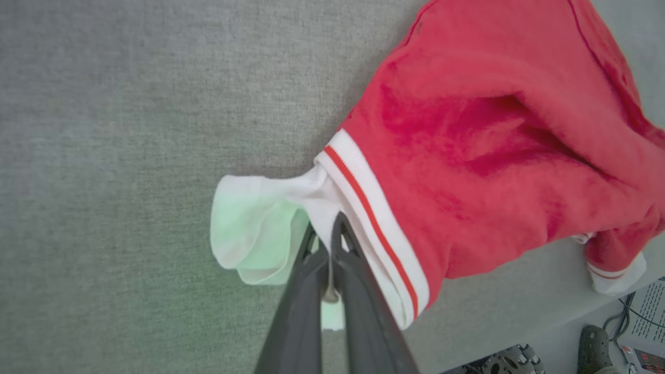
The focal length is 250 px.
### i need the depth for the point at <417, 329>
approx. 0.168 m

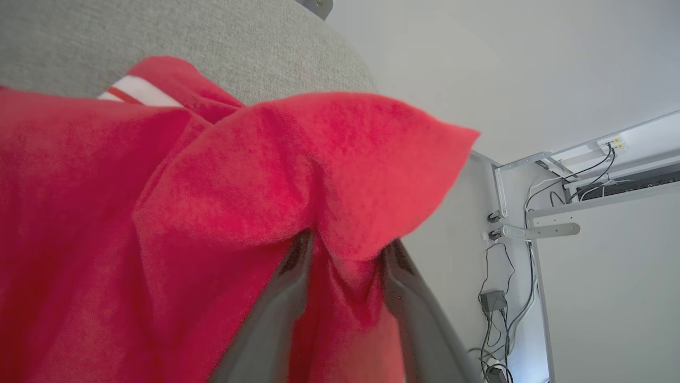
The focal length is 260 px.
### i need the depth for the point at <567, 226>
approx. 0.733 m

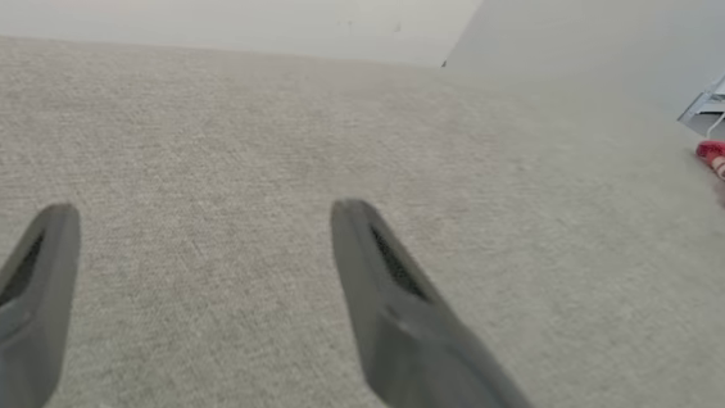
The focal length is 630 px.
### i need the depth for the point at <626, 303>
approx. 0.269 m

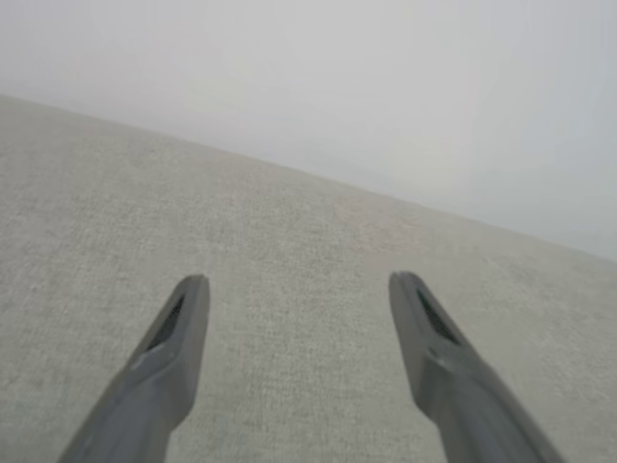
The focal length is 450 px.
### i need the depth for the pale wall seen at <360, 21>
approx. 0.485 m

